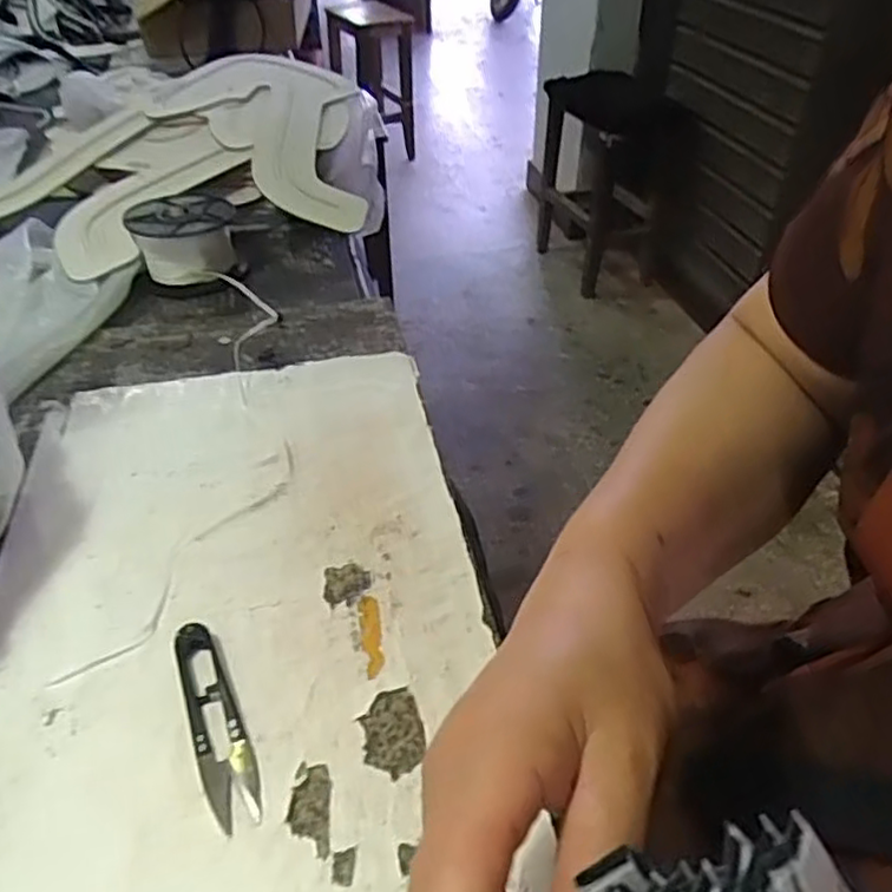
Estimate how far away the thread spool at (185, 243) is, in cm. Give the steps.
Edge pixels: (128, 231), (235, 209)
Physical size ≈ 9.9 cm
Size in the image = √((235 − 128)² + (231 − 209)²) = 109 px
Focal length ≈ 780 px
Distance from the camera = focal length × physical size / size in the image = 780 × 9.9 / 109 = 70.8 cm
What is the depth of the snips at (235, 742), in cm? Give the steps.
Edge pixels: (181, 627), (232, 832)
Physical size ≈ 9.5 cm
Size in the image = √((232 − 181)² + (832 − 627)²) = 211 px
Distance from the camera = focal length × physical size / size in the image = 780 × 9.5 / 211 = 35.1 cm
